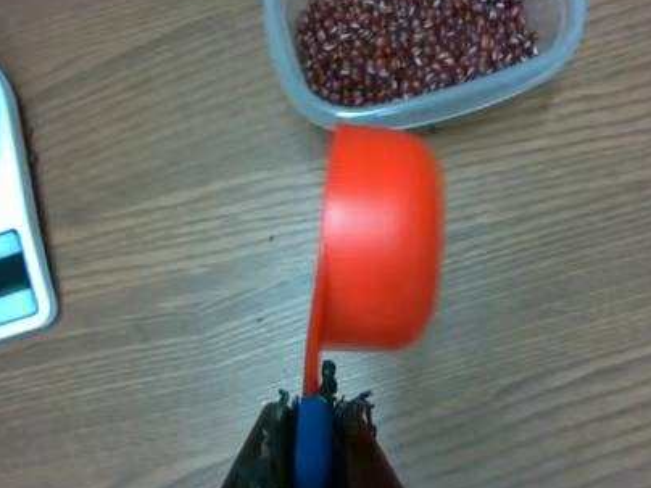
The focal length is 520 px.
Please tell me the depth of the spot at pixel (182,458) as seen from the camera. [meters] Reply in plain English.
Along the camera's viewing axis, the spot at pixel (182,458) is 0.313 meters out.
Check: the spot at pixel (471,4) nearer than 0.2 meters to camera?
No.
